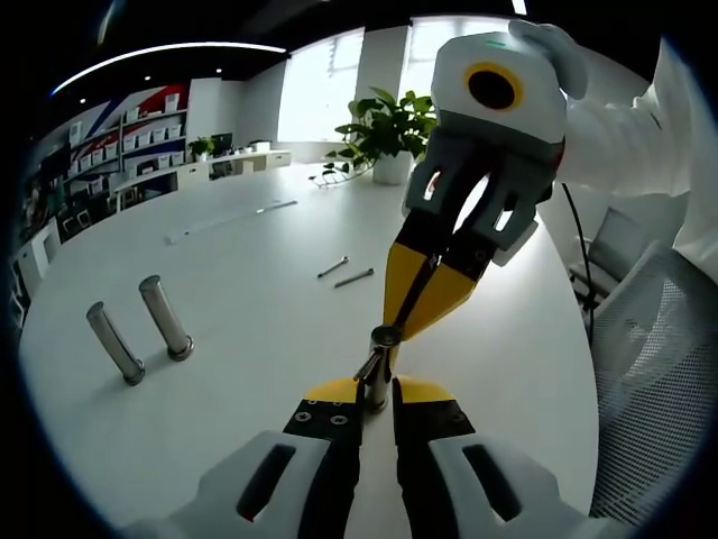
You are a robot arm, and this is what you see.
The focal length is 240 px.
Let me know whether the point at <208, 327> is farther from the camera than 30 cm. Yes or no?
No.

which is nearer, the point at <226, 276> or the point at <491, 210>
The point at <491, 210>.

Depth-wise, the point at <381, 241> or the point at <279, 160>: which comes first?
The point at <381, 241>.

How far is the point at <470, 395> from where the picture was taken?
14.2 cm.

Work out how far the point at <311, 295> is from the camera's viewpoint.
22.2 cm.

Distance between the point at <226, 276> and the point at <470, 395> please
26.3 cm.

